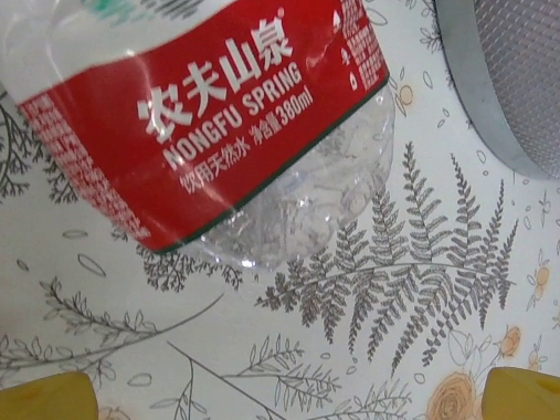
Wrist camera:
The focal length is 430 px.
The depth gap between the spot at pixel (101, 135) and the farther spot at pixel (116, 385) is 1.8 in.
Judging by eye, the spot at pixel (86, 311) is 4.6 in from the camera.
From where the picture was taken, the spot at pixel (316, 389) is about 6.6 in away.
